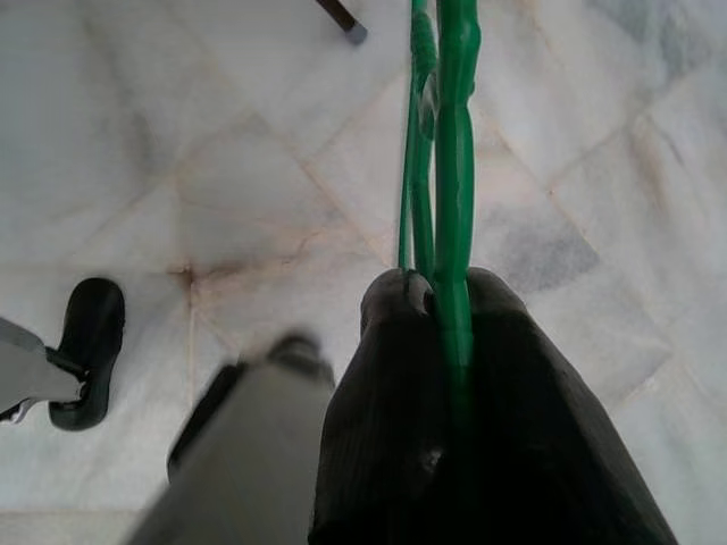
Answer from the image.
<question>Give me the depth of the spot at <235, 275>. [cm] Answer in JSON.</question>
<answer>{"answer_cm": 61.4}</answer>
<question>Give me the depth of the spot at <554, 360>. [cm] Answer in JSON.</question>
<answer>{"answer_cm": 6.3}</answer>
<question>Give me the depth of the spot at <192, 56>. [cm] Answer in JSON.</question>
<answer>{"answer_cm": 59.4}</answer>
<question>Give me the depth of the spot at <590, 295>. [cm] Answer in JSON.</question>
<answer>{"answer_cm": 69.8}</answer>
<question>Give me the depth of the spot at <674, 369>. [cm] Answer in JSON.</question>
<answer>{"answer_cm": 72.9}</answer>
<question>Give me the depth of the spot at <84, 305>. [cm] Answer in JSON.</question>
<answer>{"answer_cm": 56.6}</answer>
